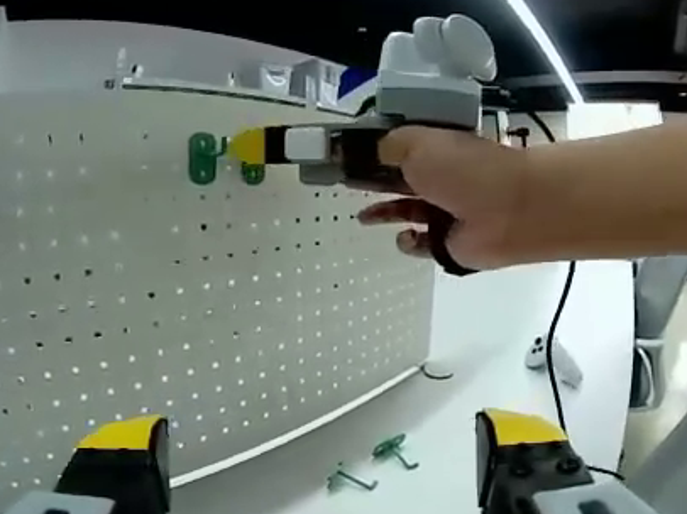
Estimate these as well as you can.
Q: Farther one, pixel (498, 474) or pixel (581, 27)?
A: Of the two, pixel (498, 474) and pixel (581, 27), the farther is pixel (581, 27).
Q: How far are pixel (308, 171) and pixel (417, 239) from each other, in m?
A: Measured point to point, pixel (308, 171) and pixel (417, 239) are 0.09 m apart.
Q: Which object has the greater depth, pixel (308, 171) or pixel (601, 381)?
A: In terms of distance to the camera, between pixel (308, 171) and pixel (601, 381) the larger belongs to pixel (601, 381).
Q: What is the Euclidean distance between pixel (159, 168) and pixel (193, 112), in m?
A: Pixel (159, 168) and pixel (193, 112) sit about 0.06 m from each other.
